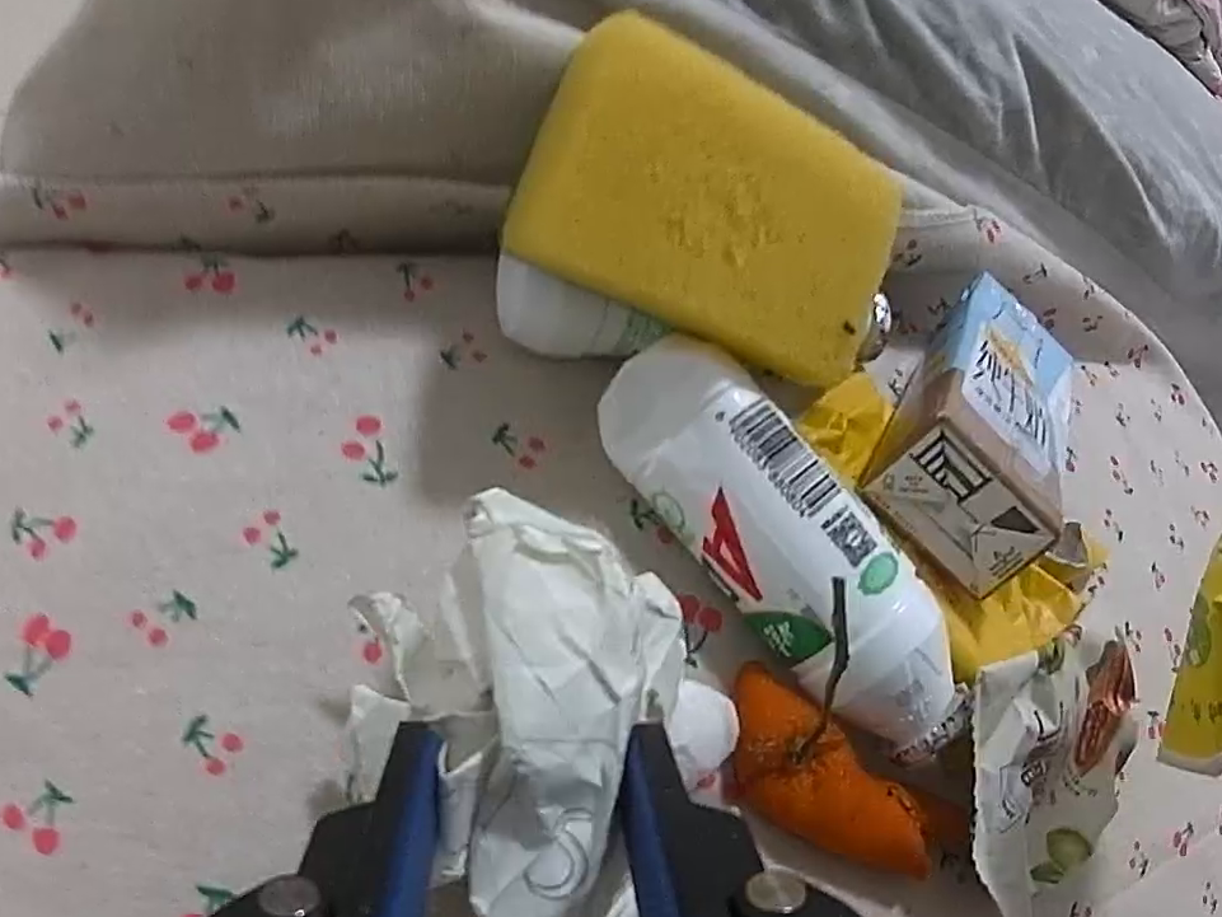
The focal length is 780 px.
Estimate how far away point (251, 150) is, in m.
0.163
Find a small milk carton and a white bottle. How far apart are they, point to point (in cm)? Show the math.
Small milk carton: at (982, 443), depth ~ 16.7 cm
White bottle: at (778, 544), depth ~ 16.2 cm
Offset in the image plane ~ 6.2 cm
Depth offset = 16.7 - 16.2 = 0.5 cm
Distance = sqrt(offset in the image plane**2 + depth offset**2) = sqrt(6.2**2 + 0.5**2) = 6.2 cm
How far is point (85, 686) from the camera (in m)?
0.143
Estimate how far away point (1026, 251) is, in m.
0.240
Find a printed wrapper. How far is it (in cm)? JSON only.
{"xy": [1052, 786], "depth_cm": 16.9}
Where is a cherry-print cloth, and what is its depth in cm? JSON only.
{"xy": [117, 468], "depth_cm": 16.4}
